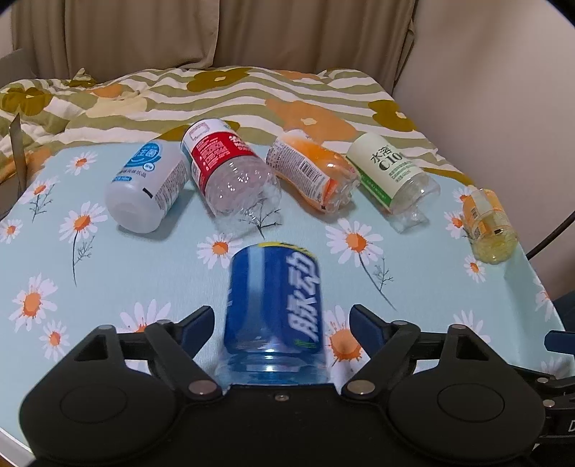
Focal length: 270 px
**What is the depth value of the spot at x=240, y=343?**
4.9 inches

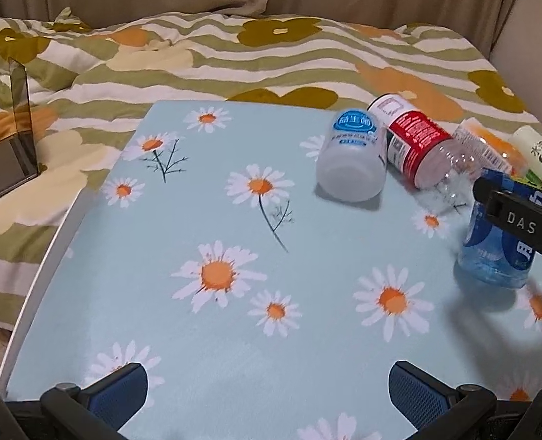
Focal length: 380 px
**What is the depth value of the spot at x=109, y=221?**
11.7 inches

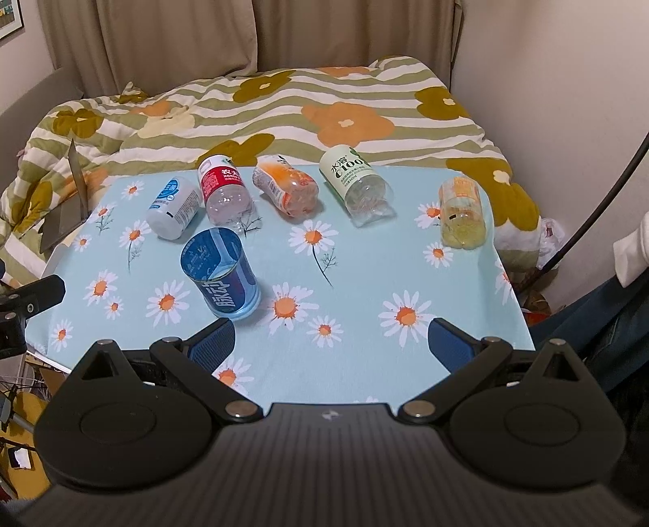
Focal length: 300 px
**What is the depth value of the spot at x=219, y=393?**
2.5 inches

